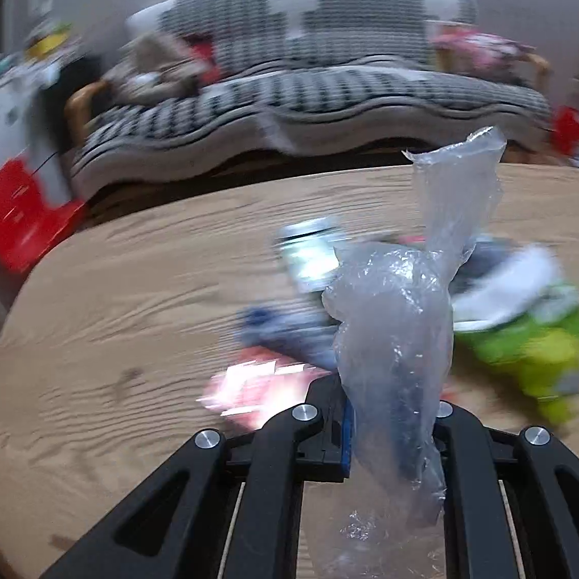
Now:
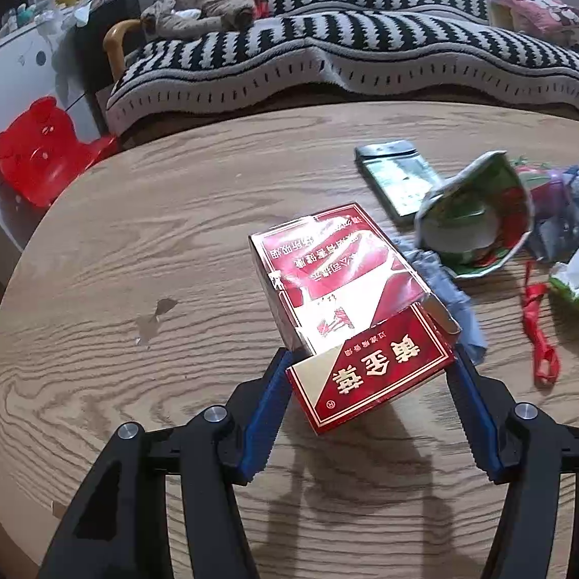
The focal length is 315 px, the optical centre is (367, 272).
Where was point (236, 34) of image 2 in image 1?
[190, 101]
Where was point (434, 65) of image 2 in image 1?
[373, 120]
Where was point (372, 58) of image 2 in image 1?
[315, 120]
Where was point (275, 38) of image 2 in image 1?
[224, 105]
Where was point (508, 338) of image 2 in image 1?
hidden
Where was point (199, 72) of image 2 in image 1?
[156, 142]
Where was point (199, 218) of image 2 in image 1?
[155, 299]
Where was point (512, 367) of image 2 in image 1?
hidden
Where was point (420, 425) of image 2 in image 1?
hidden
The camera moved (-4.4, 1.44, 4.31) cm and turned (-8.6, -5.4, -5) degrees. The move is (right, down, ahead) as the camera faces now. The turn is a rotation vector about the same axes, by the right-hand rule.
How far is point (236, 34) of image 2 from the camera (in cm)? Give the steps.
In image 1: (190, 101)
Lens distortion: too large to triangulate
Depth by eye ≈ 60.9 cm
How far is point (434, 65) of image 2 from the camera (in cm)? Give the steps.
In image 1: (373, 120)
Lens distortion: too large to triangulate
Depth by eye ≈ 68.7 cm
